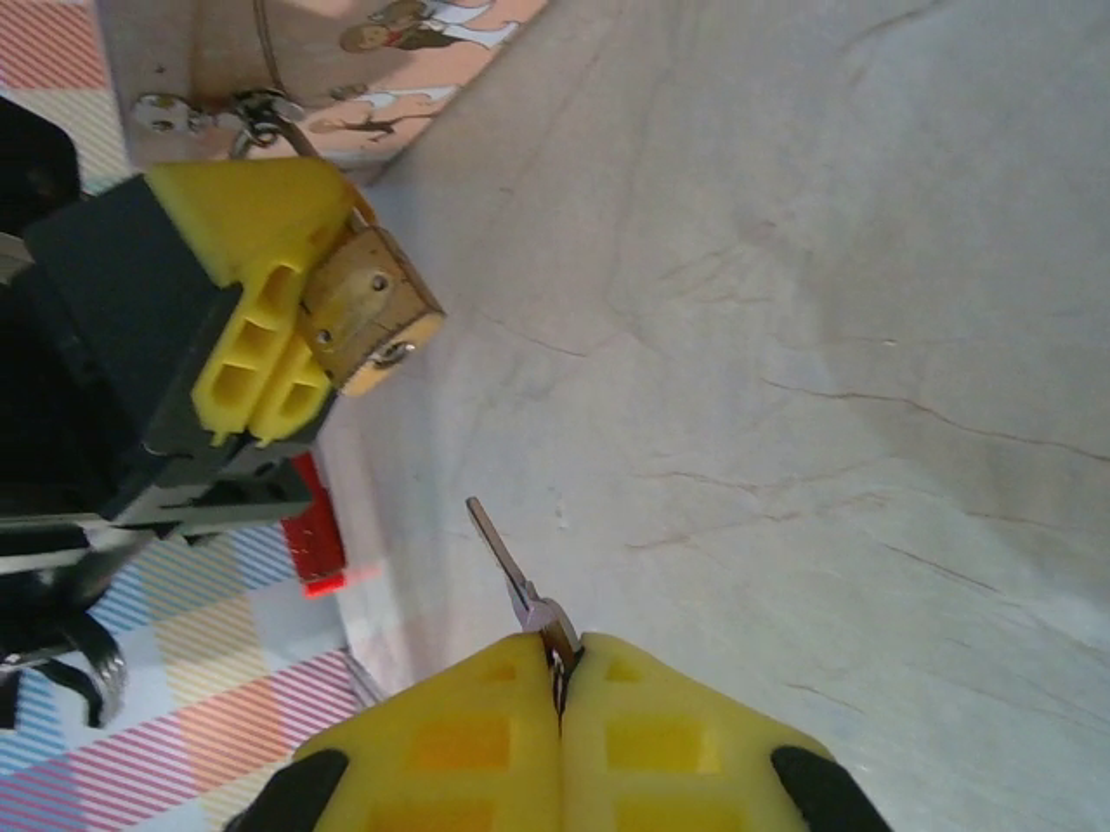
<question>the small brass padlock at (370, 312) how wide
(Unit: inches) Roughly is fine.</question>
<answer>Approximately 1 inch.</answer>
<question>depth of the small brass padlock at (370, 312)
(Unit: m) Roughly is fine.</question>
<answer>Roughly 0.15 meters from the viewpoint.</answer>
